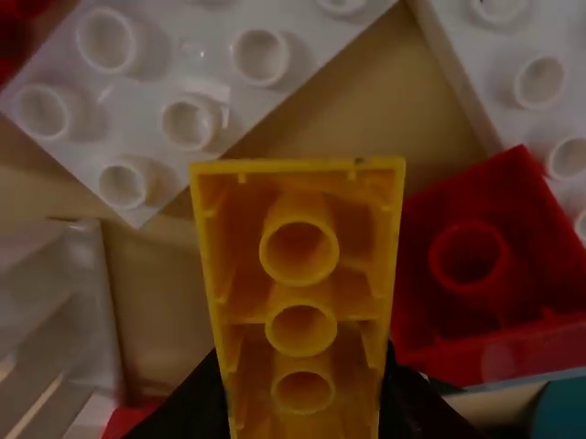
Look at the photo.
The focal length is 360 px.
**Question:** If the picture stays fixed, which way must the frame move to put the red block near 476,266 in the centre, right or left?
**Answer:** right

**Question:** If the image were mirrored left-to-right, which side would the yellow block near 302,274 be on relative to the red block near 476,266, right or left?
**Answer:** right

